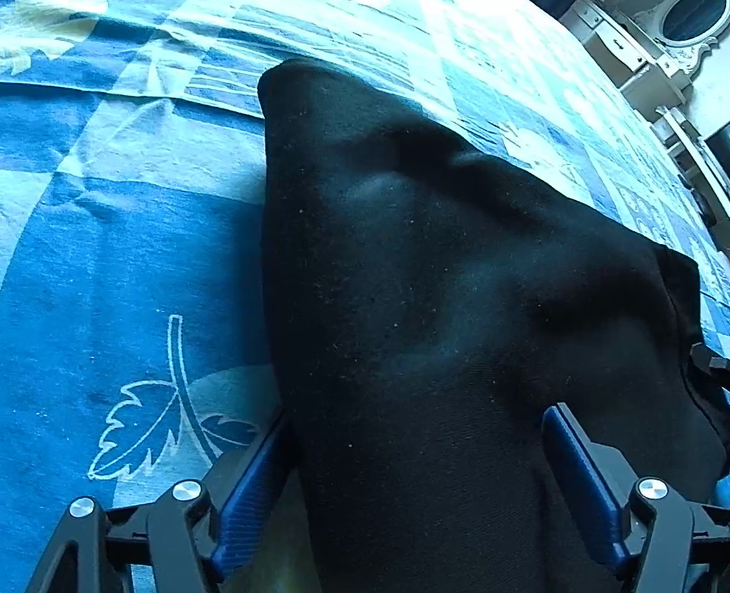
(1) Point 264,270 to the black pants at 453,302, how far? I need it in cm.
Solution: About 5.6 centimeters.
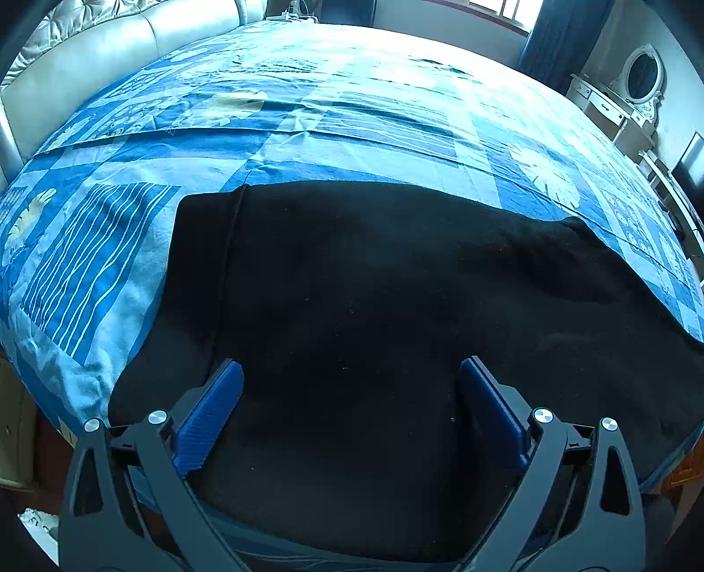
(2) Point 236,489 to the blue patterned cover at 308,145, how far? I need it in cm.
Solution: About 24.7 centimeters.
